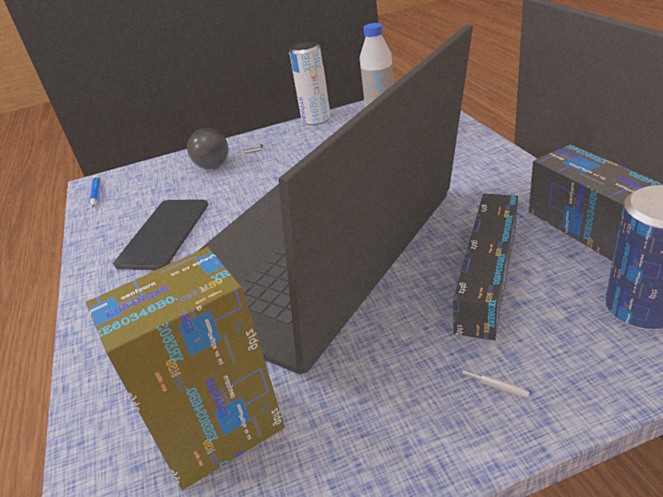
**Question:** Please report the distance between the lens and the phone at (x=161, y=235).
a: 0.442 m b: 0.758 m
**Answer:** b

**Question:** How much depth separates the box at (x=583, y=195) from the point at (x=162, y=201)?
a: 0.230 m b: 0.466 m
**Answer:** a

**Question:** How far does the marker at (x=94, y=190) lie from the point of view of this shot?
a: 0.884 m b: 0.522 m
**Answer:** a

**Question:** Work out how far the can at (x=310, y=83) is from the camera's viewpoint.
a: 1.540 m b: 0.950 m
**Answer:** b

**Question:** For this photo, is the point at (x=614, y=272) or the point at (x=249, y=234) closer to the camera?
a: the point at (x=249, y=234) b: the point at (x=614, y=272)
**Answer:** b

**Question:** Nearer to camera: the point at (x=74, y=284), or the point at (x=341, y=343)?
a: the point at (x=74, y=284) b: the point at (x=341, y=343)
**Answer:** b

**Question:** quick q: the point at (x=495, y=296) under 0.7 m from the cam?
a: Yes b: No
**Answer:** a

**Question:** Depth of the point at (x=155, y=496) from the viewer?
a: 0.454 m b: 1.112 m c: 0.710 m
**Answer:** a

